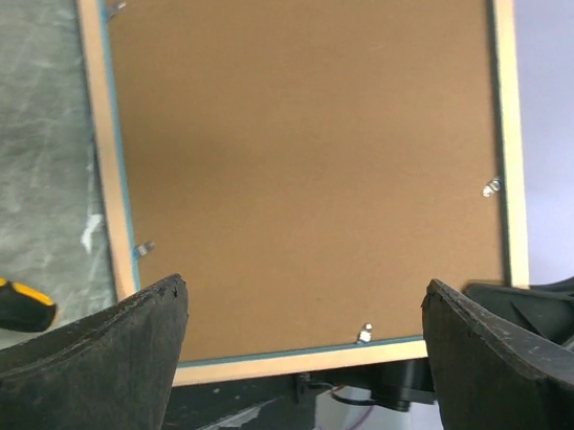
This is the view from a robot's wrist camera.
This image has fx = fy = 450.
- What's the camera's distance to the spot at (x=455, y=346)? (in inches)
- 4.3 inches or so.
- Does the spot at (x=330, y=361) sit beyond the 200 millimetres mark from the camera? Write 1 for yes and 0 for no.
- 1
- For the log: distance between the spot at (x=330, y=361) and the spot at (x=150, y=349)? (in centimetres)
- About 27.9 centimetres, straight-line.
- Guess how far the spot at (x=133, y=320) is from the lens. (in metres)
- That's 0.108 metres.
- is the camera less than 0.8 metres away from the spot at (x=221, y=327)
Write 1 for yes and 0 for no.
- 1
